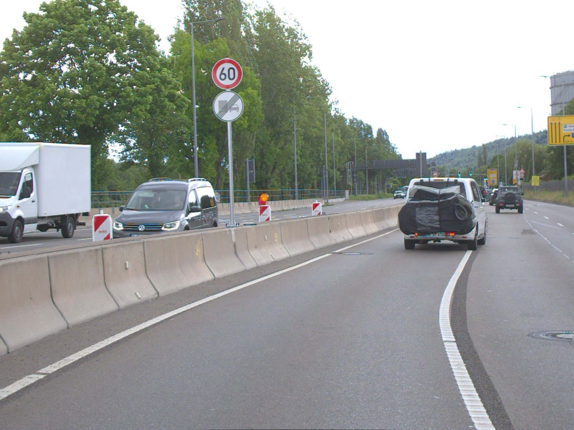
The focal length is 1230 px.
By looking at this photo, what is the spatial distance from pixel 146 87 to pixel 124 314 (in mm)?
52184

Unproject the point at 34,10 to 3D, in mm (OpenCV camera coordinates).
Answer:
(-13089, -10540, 63748)

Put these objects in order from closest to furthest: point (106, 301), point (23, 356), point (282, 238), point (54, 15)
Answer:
1. point (23, 356)
2. point (106, 301)
3. point (282, 238)
4. point (54, 15)

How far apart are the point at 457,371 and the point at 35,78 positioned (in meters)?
55.7

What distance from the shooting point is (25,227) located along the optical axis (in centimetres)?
3624

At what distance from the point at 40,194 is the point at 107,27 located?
28.2 meters

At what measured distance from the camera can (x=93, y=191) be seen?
4103 cm

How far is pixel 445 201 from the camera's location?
1161 inches

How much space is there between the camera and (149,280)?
54.5 feet

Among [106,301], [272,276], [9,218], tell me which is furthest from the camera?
[9,218]

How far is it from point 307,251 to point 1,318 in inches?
687

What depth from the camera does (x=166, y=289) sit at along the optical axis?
1721 cm

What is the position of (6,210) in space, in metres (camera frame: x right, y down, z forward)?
(-8.25, -0.15, 36.19)

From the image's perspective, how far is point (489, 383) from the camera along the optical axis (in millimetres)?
9988

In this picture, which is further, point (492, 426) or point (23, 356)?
point (23, 356)

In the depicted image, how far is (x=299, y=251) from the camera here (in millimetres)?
27675

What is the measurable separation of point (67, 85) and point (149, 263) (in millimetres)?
44124

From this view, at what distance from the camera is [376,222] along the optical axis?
138 ft

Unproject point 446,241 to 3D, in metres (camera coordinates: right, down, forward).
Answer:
(3.97, 0.65, 30.51)

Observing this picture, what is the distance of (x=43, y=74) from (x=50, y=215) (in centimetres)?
2930

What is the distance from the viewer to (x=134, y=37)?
62480 mm

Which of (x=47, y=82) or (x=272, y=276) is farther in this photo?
(x=47, y=82)

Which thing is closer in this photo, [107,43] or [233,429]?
[233,429]
